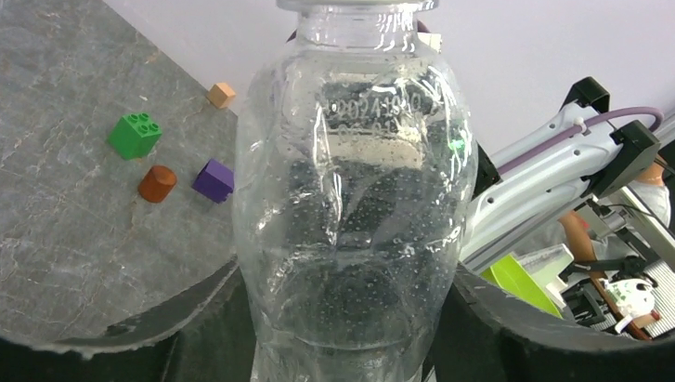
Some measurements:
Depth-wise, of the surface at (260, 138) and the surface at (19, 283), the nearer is the surface at (260, 138).
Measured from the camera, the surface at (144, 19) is 67.9 cm away.
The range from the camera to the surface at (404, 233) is 8.9 cm.
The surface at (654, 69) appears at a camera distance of 64.0 cm.
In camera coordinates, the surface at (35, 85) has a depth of 43.0 cm.
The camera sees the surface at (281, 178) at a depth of 8.6 cm.
